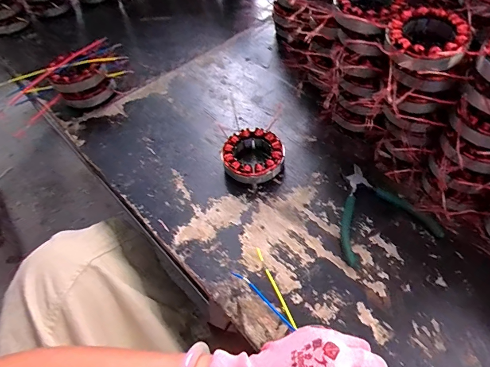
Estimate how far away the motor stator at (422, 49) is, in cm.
39.2
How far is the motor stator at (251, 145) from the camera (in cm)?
50.5
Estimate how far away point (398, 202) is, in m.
0.46
